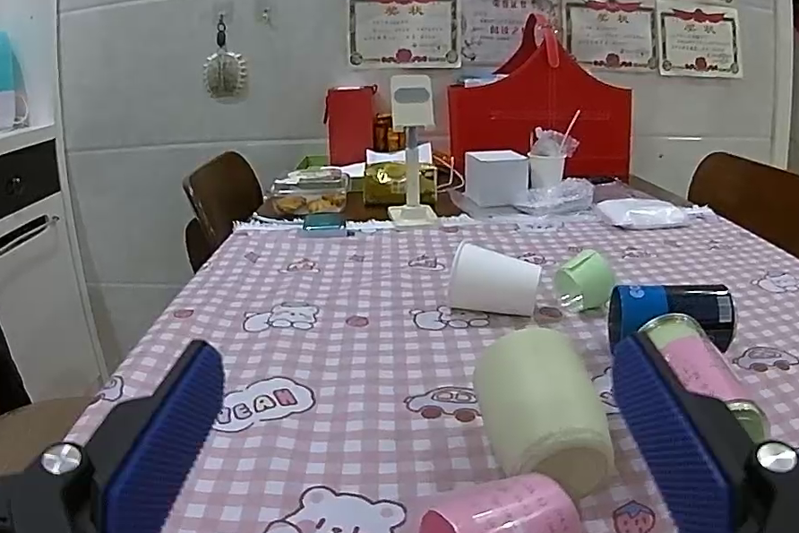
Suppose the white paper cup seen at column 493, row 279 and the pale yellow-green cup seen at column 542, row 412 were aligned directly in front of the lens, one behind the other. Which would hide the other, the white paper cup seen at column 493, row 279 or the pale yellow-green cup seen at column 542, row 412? the pale yellow-green cup
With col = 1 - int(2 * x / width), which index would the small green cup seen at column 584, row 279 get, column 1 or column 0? column 0
